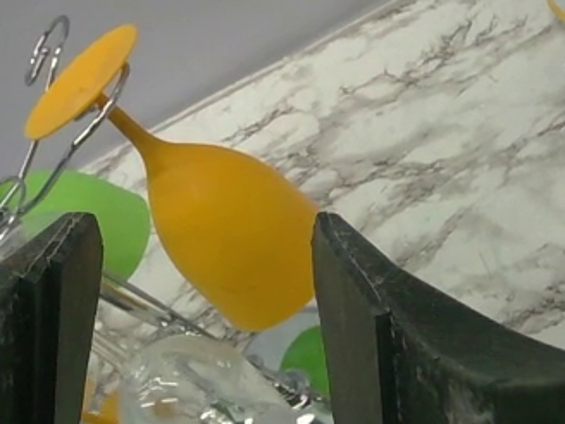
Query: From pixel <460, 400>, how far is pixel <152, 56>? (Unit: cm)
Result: 80.2 centimetres.
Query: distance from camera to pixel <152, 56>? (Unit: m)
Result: 0.810 metres.
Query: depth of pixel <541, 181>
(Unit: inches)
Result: 21.4 inches.
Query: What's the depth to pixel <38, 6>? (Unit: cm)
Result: 73.2 centimetres.
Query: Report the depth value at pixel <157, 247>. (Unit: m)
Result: 0.784 metres.
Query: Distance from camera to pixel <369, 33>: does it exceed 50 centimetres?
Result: Yes.
